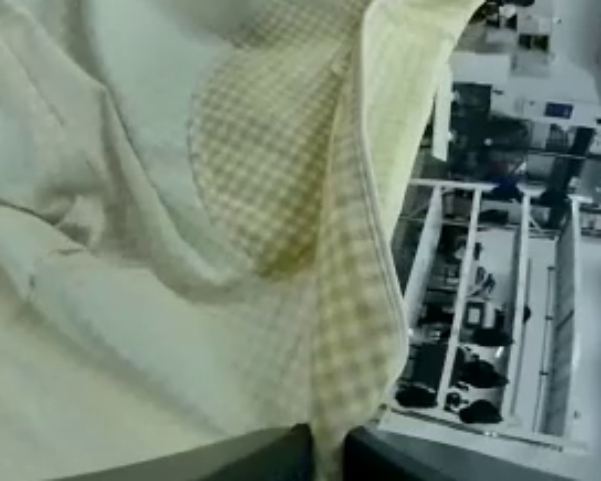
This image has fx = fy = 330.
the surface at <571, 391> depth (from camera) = 1.609 m.
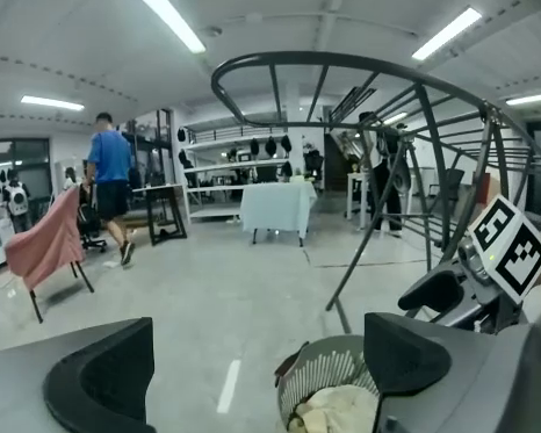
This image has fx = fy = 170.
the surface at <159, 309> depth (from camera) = 0.871 m.
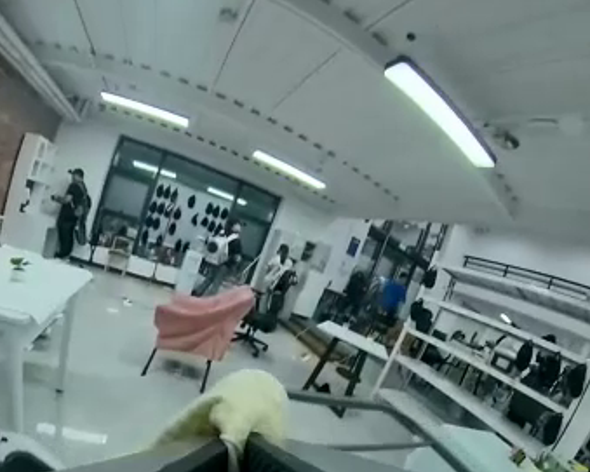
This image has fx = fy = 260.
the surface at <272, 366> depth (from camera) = 2.843 m.
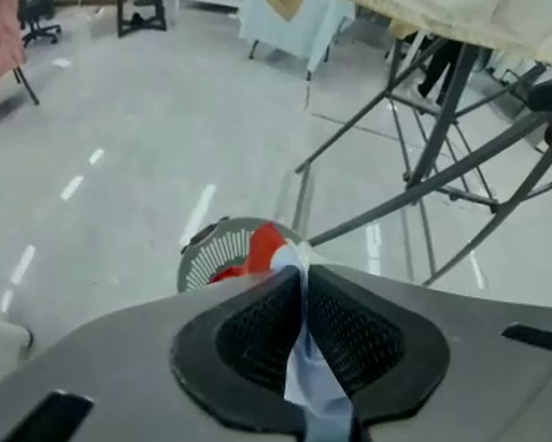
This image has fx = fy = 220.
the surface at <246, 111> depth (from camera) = 1.213 m.
